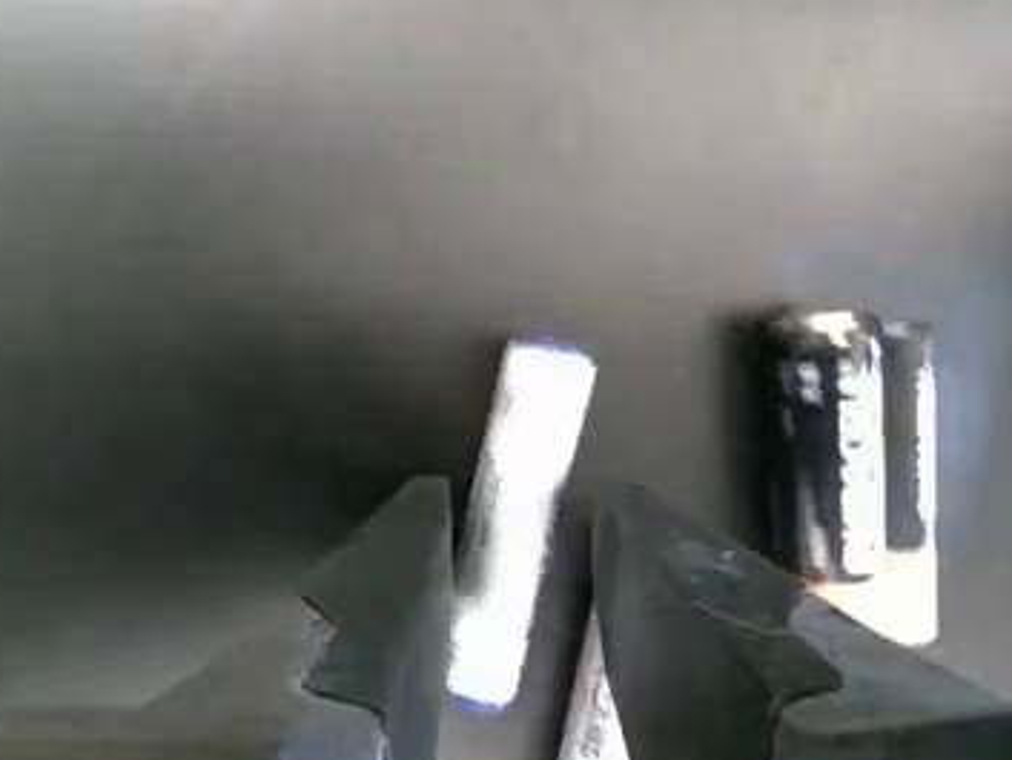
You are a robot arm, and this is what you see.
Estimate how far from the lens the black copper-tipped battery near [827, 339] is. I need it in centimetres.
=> 11
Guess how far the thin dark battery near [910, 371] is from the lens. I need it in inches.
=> 5
